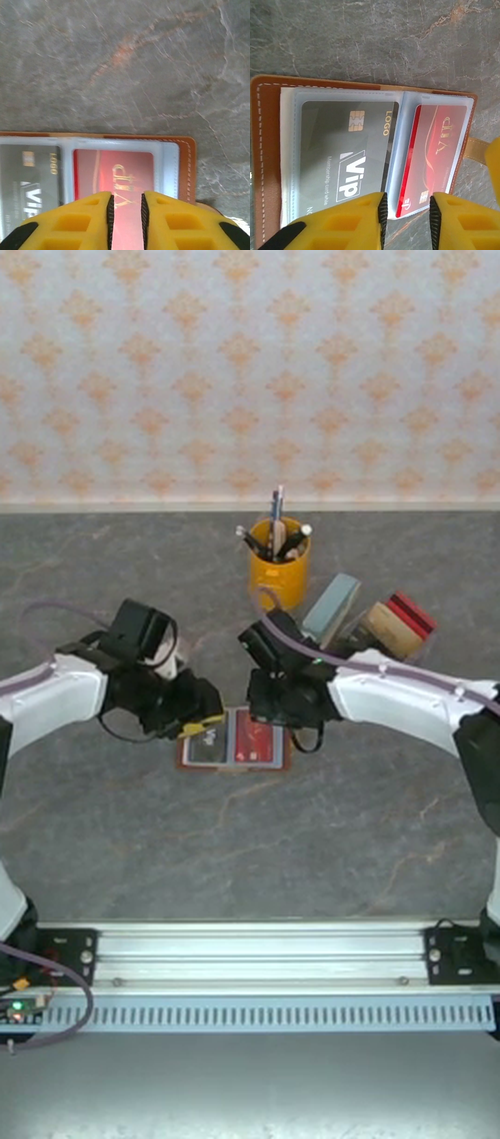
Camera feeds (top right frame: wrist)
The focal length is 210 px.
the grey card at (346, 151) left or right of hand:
Left.
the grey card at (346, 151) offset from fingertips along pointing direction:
2.2 cm.
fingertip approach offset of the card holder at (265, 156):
0.6 cm.
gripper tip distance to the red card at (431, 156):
6.3 cm.
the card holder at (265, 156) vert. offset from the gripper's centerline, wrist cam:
2.0 cm up.
